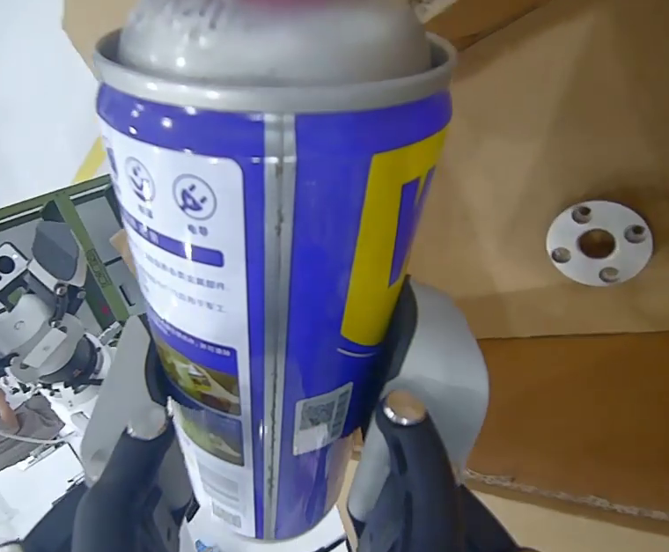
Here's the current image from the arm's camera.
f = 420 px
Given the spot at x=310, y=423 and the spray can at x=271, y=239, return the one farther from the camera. spot at x=310, y=423
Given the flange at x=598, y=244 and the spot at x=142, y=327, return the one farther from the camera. flange at x=598, y=244
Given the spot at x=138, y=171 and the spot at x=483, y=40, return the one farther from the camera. spot at x=483, y=40
